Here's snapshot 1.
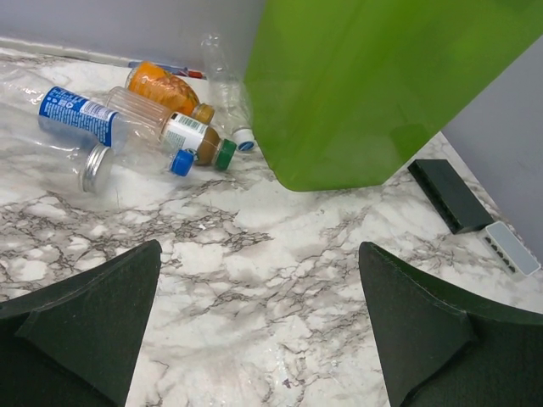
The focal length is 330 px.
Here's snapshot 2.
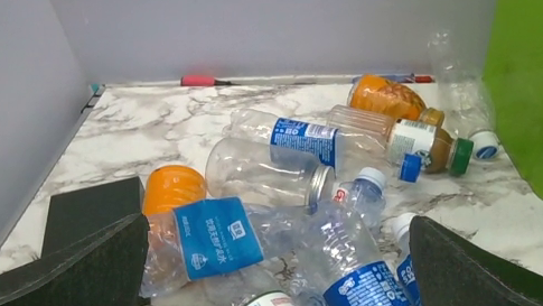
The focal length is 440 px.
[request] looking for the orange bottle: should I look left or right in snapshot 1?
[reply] Left
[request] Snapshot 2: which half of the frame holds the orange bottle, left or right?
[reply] Right
